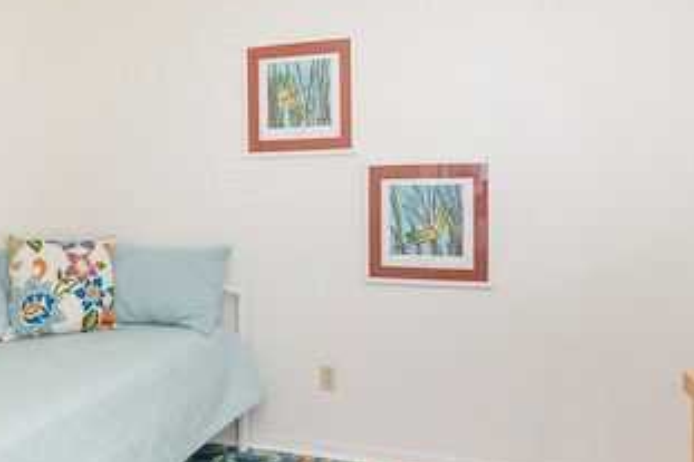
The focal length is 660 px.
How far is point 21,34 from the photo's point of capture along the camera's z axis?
2961 millimetres

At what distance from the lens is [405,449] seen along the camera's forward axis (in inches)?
118

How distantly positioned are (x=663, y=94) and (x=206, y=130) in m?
1.92

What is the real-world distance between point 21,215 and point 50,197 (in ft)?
0.72

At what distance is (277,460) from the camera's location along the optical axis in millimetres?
2983

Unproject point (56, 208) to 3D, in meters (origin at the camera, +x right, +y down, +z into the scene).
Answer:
(-1.51, -0.12, 3.27)

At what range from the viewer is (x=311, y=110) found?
295cm

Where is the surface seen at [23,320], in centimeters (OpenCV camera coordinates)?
(-132, 36, 258)

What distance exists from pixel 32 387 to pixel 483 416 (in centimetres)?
180

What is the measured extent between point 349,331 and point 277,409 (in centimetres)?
51

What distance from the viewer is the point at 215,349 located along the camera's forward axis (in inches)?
107

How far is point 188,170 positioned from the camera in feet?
10.2

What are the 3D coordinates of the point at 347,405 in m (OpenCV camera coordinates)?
(-0.02, 0.76, 3.04)

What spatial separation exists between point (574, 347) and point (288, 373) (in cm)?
121

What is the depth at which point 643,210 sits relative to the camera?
8.92 ft

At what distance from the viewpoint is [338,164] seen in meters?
2.95

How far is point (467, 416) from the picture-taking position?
2922mm

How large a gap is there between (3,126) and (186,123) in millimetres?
857
